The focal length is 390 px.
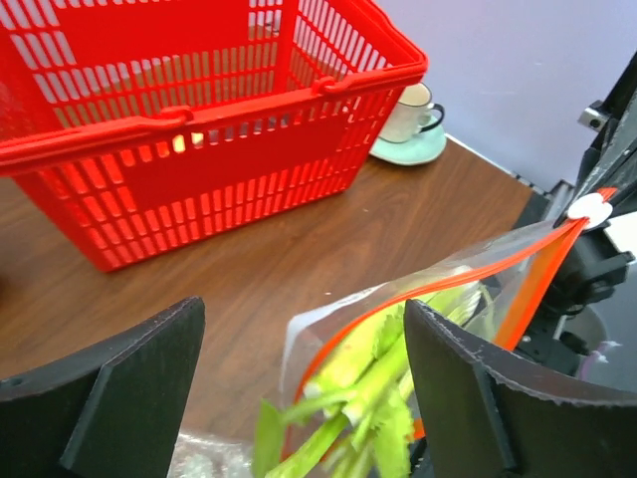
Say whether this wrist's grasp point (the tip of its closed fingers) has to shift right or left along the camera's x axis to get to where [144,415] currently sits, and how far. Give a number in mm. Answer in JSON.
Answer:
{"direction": "left", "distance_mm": 37}

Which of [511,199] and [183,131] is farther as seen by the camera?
[511,199]

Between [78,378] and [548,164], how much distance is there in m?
0.84

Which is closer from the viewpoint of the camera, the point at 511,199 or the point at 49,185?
the point at 49,185

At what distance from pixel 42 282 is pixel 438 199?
1.919ft

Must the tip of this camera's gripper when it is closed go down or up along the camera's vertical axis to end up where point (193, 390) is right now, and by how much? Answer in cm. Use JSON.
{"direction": "down", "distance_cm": 13.9}

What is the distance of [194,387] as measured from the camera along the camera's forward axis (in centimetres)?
42.7

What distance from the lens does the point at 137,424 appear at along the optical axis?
9.3 centimetres

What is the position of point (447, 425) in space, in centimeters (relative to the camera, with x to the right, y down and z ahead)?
(3.0, 4.4, 9.3)

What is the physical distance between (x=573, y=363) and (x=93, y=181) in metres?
0.61

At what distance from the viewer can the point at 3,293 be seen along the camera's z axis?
44.6 centimetres

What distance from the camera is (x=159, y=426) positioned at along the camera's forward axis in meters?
0.11

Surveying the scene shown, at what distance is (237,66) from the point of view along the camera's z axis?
2.113 feet

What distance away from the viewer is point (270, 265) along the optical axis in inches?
20.96

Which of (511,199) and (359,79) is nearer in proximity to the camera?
(359,79)

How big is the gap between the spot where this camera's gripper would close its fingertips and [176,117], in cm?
24.1

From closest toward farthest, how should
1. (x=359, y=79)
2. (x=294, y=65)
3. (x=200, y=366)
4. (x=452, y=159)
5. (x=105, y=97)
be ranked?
(x=359, y=79)
(x=200, y=366)
(x=105, y=97)
(x=294, y=65)
(x=452, y=159)

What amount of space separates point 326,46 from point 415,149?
241 mm

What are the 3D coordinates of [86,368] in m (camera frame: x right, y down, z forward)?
(-0.048, 0.025, 0.077)

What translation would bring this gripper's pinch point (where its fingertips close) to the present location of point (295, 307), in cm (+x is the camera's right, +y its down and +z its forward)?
(-3.0, 6.0, 35.5)

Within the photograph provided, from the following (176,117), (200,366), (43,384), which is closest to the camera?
(43,384)

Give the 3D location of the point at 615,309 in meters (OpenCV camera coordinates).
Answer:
(0.447, 0.103, 0.589)

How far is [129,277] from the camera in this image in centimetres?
48.5

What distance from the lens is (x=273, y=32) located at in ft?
2.09

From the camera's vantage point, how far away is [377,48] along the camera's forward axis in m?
0.49

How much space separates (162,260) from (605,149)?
47.8cm

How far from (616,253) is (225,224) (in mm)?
478
